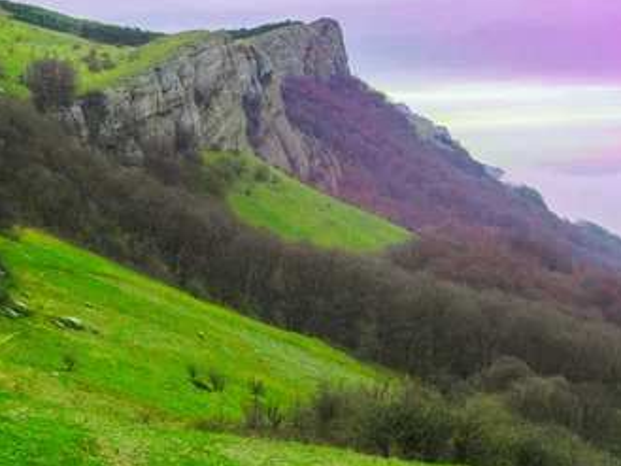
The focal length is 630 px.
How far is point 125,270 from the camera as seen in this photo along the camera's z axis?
7391 centimetres

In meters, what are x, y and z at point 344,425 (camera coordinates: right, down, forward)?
(1.82, 10.18, 33.85)

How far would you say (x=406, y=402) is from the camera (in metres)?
32.3

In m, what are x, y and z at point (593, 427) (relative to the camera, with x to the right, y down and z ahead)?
(30.26, 20.72, 67.68)

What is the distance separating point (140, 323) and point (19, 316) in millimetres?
12564

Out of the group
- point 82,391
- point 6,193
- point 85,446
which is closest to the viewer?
point 85,446

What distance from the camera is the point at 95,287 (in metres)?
55.0

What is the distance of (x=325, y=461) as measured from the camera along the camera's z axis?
979 inches

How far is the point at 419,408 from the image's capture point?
32.1 metres

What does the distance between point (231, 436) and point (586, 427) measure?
52942 millimetres

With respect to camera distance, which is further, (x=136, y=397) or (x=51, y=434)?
(x=136, y=397)

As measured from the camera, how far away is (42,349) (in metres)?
35.9

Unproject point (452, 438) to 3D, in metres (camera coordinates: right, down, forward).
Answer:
(7.09, 10.26, 31.84)

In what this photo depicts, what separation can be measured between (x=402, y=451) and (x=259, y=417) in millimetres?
7489

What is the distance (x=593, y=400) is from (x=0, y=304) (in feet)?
214

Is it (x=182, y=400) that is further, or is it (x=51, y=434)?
(x=182, y=400)

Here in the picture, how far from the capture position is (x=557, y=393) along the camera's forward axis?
70253 mm

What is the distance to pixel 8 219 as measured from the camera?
60.4 meters

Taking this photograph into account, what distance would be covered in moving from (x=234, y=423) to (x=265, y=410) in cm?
370

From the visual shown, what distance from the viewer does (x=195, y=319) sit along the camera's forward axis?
203 feet

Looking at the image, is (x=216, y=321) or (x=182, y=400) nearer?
(x=182, y=400)

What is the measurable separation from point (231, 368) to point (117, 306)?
1090 cm

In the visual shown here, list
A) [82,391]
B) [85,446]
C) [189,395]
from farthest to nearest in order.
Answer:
[189,395] > [82,391] > [85,446]
